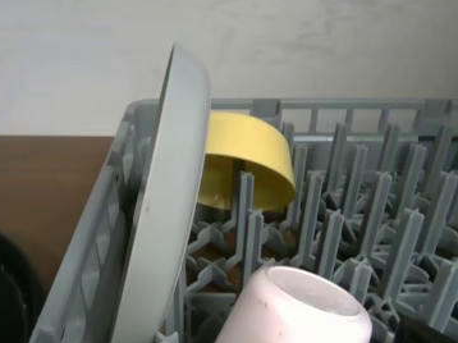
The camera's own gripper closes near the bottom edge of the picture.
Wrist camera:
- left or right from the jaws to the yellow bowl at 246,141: Right
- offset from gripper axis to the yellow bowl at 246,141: 4.1 cm to the right, 2.8 cm down
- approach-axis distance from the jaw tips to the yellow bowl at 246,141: 22.4 cm
